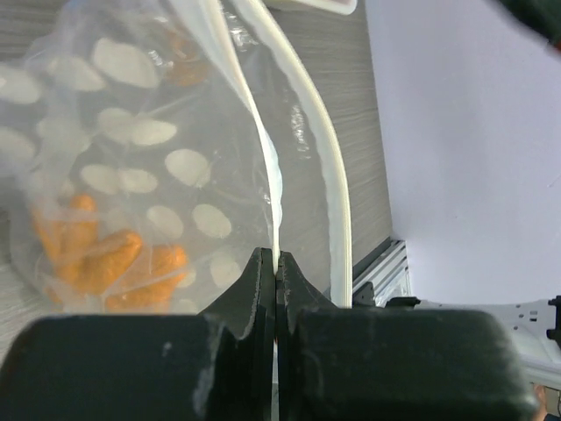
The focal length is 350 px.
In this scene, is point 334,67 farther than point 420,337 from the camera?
Yes

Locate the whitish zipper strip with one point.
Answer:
(262, 132)

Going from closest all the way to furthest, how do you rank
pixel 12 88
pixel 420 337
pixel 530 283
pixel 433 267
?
1. pixel 420 337
2. pixel 12 88
3. pixel 530 283
4. pixel 433 267

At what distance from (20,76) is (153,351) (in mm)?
336

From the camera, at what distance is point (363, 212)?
2.379ft

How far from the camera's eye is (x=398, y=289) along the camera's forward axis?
86.1 centimetres

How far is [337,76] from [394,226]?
423 mm

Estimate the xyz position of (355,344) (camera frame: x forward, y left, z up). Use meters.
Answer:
(0.032, -0.007, -0.012)

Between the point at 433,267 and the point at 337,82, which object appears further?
the point at 433,267

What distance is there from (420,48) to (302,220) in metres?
0.470

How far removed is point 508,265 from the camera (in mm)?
746

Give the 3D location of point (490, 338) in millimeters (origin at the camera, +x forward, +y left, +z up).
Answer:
(33, -20, -12)

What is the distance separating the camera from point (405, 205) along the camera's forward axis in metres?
0.854

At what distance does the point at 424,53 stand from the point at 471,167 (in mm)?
262

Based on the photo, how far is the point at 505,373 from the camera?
31 mm

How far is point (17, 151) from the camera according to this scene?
0.275 m

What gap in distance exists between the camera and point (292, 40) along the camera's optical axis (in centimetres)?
54.7

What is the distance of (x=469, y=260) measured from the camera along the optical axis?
800 mm
